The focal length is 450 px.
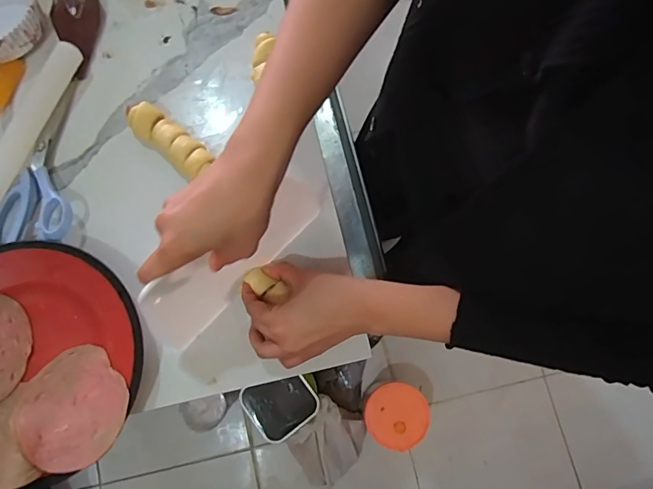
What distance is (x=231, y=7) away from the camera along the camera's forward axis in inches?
19.52

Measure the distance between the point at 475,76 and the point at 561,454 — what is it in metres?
1.31

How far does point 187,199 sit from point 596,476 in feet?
4.51

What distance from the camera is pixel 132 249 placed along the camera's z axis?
0.46m

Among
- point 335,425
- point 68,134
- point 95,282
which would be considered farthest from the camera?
point 335,425

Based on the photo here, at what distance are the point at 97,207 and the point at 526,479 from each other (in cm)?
126.9

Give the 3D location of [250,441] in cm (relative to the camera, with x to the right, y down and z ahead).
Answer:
(-20.6, 52.8, 119.5)

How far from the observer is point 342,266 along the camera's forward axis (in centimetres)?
44.6

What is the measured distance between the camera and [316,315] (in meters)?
0.37

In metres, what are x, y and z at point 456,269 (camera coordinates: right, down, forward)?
(0.103, 0.020, 0.362)

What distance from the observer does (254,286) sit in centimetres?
41.2

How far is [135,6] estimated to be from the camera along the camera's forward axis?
19.36 inches

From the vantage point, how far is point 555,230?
27.7 cm

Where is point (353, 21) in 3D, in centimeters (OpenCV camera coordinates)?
(1.8, -15.5, 31.4)

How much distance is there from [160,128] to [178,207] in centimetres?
17.5

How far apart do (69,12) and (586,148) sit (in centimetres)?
50.7

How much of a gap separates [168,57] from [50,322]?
30.1 cm

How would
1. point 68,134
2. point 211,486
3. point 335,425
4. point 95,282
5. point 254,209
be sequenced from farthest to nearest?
point 211,486 > point 335,425 > point 68,134 > point 95,282 > point 254,209

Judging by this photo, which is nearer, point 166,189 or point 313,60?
point 313,60

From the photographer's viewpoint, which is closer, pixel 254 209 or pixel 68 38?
pixel 254 209

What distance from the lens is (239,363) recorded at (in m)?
0.43

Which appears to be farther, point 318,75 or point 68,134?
point 68,134

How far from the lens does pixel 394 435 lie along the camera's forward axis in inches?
42.32
